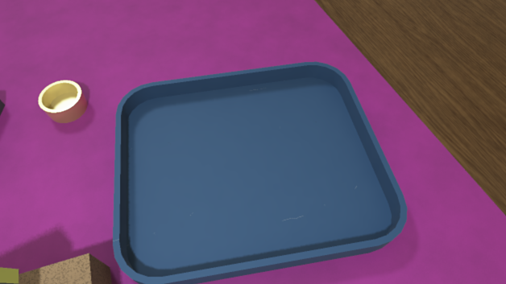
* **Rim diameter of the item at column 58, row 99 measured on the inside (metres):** 0.040
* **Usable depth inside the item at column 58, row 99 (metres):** 0.016
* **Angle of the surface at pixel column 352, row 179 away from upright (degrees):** 90
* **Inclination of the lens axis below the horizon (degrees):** 57
